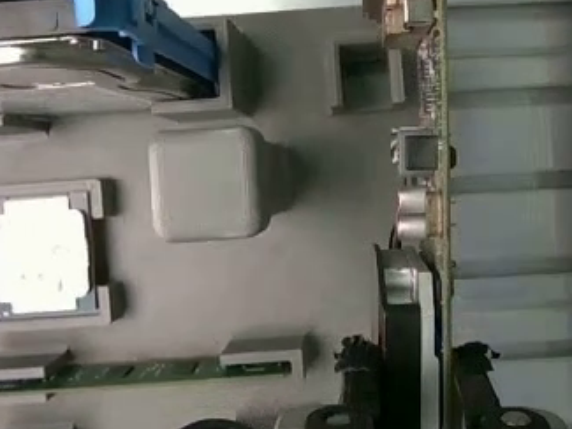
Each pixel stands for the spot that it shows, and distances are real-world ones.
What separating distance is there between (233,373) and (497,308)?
4.89 inches

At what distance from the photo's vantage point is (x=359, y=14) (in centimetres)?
31.2

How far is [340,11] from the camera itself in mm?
313

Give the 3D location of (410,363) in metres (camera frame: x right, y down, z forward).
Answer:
(0.025, 0.030, 0.140)

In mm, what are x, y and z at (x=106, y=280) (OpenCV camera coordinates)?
(-81, 29, 331)

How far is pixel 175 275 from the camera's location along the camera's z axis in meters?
0.331

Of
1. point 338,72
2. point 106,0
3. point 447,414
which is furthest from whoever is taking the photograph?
point 338,72

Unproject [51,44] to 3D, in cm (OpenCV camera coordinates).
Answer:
(-5.8, -4.3, 17.8)

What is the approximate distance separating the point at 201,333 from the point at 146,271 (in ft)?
0.124

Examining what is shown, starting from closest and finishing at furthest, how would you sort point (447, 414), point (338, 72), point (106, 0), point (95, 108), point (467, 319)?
1. point (447, 414)
2. point (106, 0)
3. point (338, 72)
4. point (95, 108)
5. point (467, 319)

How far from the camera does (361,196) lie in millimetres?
319

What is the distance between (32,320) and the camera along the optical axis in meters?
0.325

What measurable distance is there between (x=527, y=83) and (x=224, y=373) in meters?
0.189

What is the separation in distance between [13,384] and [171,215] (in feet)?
0.571

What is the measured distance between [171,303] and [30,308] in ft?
0.196

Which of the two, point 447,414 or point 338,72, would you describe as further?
point 338,72

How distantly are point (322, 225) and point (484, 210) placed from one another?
7.6cm

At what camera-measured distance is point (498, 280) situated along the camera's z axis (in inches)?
12.60

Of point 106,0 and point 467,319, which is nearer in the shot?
point 106,0

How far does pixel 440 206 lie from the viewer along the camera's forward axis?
14.8cm

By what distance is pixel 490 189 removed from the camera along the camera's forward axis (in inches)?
12.48

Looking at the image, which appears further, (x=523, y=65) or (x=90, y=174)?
(x=90, y=174)

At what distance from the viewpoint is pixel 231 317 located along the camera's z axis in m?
0.330
